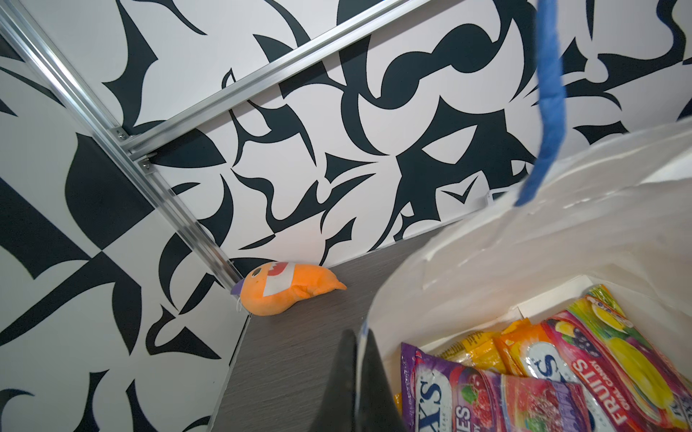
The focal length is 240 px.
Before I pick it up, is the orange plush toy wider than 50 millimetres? yes
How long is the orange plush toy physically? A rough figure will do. 183 millimetres
